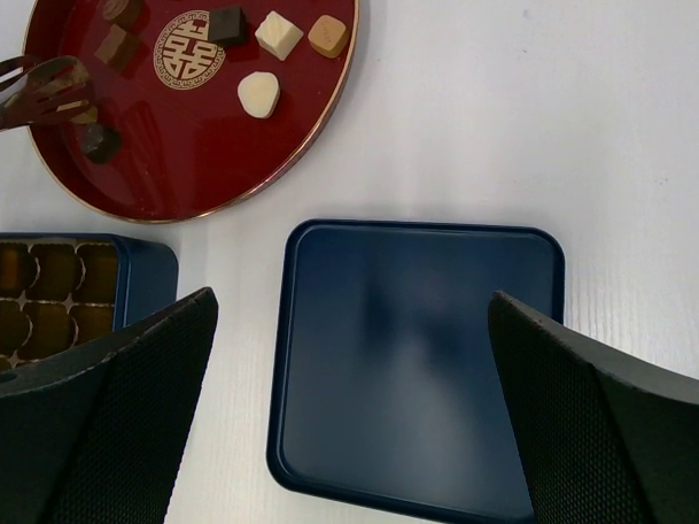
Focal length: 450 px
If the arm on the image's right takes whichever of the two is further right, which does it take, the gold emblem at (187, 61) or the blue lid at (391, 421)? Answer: the blue lid
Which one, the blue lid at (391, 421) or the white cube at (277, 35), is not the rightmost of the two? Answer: the white cube
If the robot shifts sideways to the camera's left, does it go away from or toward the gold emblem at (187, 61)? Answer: toward
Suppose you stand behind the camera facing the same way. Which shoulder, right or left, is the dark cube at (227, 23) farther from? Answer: right
